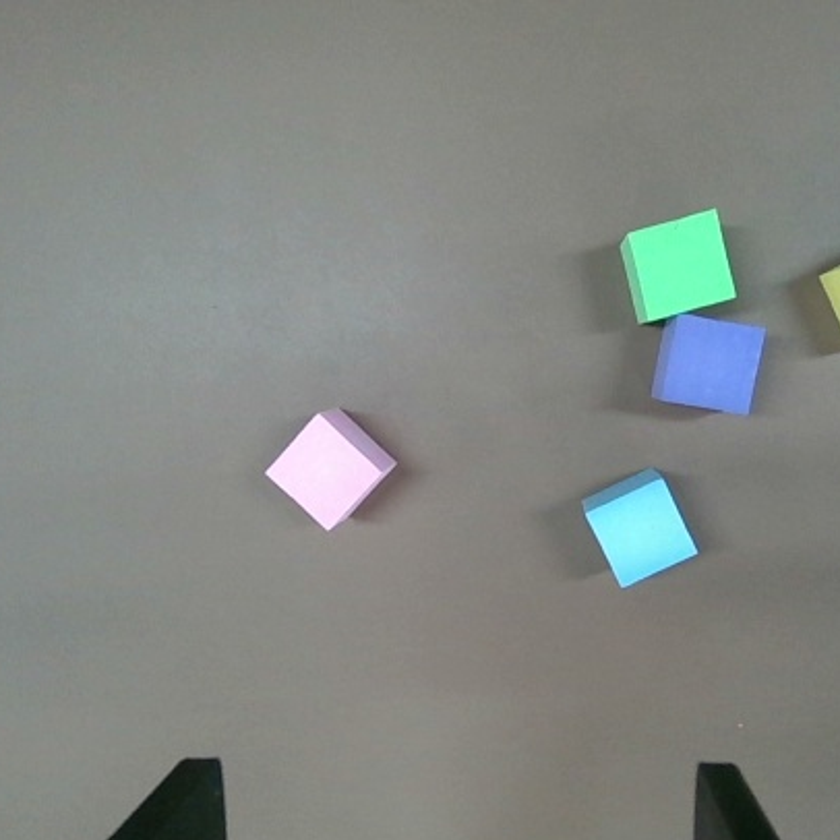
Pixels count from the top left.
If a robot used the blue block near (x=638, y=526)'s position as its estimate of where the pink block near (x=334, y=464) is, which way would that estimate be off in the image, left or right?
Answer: right
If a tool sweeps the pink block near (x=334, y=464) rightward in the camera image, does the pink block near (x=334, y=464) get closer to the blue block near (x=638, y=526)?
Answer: yes
